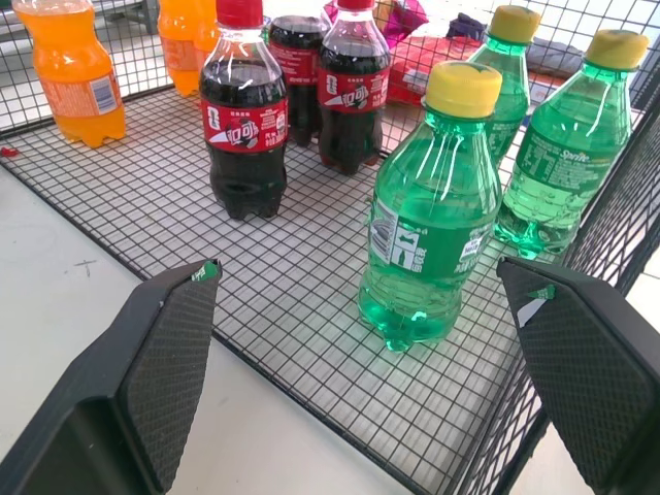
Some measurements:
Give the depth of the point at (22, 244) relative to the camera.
29.7 cm
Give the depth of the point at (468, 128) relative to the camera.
17.4 cm
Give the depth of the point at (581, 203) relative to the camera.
28.4 cm
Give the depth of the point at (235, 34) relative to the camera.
25.5 cm
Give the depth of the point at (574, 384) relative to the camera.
7.3 cm
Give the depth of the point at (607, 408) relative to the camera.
6.5 cm
